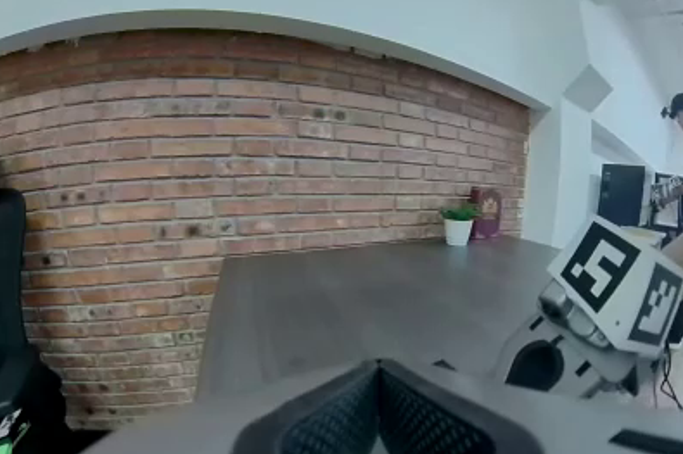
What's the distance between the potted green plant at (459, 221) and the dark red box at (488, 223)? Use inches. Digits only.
8.9
